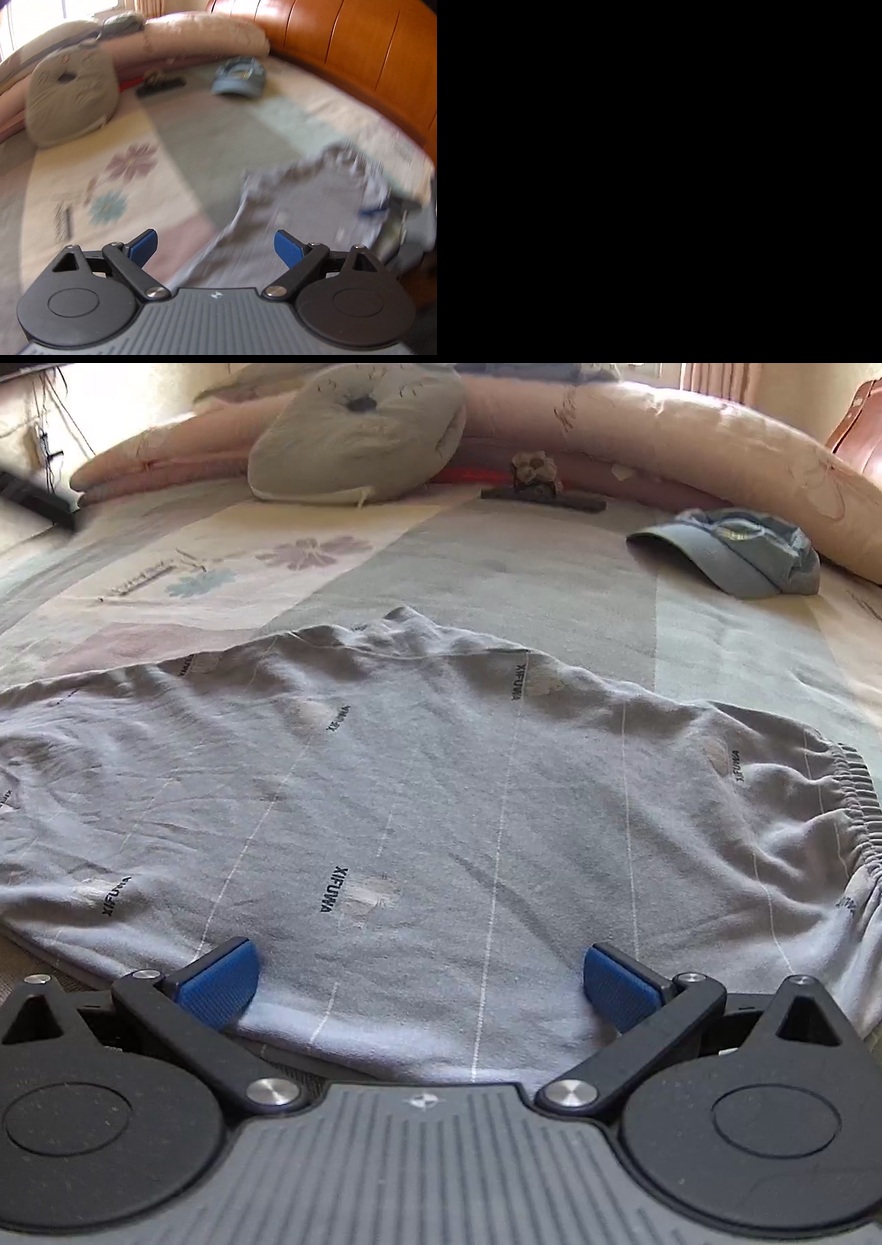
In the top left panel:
(1) What distance separates the trousers @ (287,202) from the camera?
Solution: About 30.9 cm.
(2) What's the distance from my viewpoint to the wooden headboard @ (356,46)?
Solution: About 51.8 cm.
(3) how far away is the spot at pixel (84,188) from the camera in this shot
Solution: About 33.2 cm.
(4) What is the distance between the camera and the spot at pixel (141,204)?
Solution: About 31.3 cm.
(5) how far is it the spot at pixel (143,125) to the trousers @ (287,202)
Solution: About 36.4 cm.
(6) how much behind the spot at pixel (355,227) is the spot at pixel (109,107)
Solution: About 19.2 cm.
